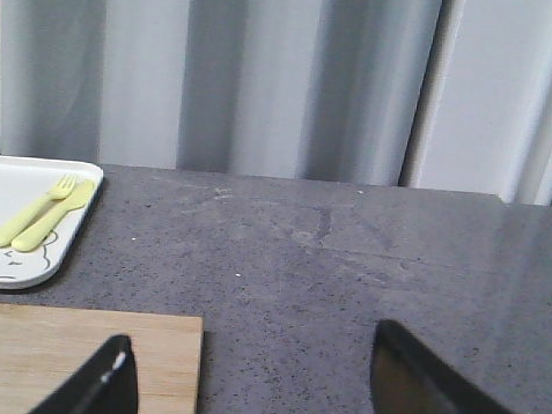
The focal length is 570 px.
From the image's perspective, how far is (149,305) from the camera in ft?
1.537

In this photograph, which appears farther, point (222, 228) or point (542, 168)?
point (542, 168)

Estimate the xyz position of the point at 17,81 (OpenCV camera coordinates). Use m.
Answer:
(-0.316, -0.154, 0.690)

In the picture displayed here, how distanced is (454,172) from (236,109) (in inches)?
11.82

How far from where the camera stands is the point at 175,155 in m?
0.763

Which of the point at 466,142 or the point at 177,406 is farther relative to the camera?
the point at 466,142

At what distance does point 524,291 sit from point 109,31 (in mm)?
551

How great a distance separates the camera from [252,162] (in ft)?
2.536

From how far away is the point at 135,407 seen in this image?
0.348 feet

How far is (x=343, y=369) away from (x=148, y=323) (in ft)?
0.491

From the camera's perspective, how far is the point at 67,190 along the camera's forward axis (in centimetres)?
62.8

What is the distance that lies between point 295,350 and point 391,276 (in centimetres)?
16.0

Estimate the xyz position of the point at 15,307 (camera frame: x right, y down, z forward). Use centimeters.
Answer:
(-19.5, 7.5, 41.8)

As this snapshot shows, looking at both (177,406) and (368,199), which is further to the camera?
(368,199)

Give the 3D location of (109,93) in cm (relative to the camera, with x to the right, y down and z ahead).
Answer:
(-21.6, -14.7, 73.1)

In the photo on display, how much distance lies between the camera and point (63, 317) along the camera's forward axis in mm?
415

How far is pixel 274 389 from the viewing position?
0.401 meters

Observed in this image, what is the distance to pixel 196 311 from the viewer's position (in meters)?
0.470

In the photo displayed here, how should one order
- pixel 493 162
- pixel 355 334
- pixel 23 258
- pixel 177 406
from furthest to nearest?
pixel 493 162, pixel 23 258, pixel 355 334, pixel 177 406

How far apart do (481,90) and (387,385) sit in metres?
0.686

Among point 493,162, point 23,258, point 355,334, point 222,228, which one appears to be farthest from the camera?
point 493,162

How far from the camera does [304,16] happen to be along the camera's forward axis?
69.4 centimetres

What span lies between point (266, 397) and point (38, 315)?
6.99 inches
